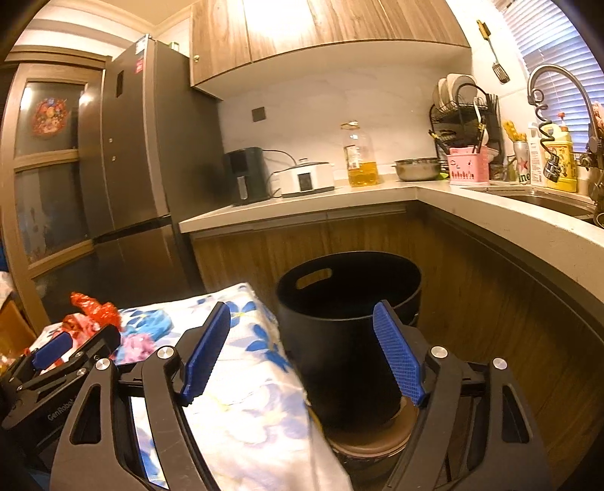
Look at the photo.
Operator: Estimate, in the real 3D scene, the distance from the tall fridge at (125, 150) to the oil bottle at (359, 159). I need it in millimetres.
Robot: 1107
Operator: Is it the worktop at (302, 204) or the oil bottle at (359, 159) that's farther from the camera?
Robot: oil bottle
Operator: Find the distance between the spot at (124, 105) and the camera. I need it in millimetres.
Robot: 688
Operator: Please report the distance between the lens and the tall fridge at (125, 150). I need it in millimetres.
Robot: 754
